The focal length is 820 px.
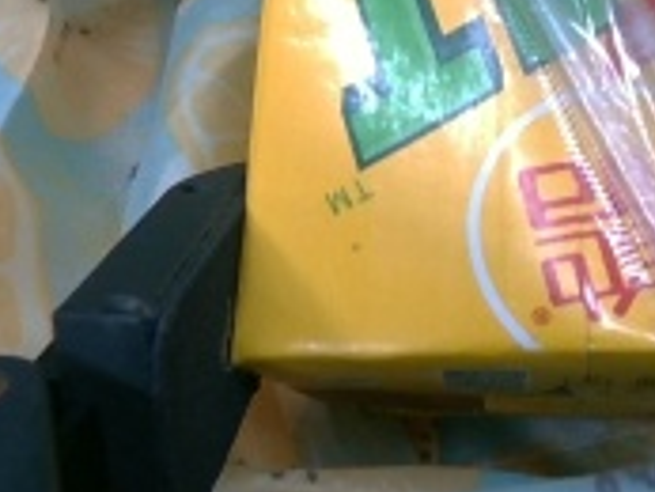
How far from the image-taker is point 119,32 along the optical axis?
141 mm

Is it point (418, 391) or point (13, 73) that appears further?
point (13, 73)

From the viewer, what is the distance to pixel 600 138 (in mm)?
75

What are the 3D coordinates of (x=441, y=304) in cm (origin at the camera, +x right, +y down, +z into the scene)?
(1.1, 0.5, 7.5)

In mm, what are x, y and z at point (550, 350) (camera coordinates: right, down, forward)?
(20, 9, 71)

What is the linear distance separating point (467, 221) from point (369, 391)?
21 millimetres

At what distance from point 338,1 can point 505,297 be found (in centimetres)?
3.6

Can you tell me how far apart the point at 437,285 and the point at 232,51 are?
0.071 m

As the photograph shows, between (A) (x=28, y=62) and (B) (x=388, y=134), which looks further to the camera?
(A) (x=28, y=62)

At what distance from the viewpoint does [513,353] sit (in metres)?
0.072

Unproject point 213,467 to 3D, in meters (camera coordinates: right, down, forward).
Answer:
(-0.010, 0.020, 0.078)

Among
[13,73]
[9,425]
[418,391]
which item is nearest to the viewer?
[9,425]

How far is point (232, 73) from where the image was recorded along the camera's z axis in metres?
0.128

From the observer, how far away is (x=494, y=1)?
8.1 centimetres

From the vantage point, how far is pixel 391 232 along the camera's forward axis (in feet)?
0.256

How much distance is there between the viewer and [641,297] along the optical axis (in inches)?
2.76

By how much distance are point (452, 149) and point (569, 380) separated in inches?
0.96

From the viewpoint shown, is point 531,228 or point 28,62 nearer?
point 531,228

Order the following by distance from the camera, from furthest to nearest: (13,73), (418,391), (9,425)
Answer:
(13,73), (418,391), (9,425)

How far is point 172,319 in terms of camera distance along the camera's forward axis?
68mm

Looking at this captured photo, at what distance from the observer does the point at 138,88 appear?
5.57 inches

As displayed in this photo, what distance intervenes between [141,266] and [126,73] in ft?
0.250

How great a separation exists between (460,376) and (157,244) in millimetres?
30
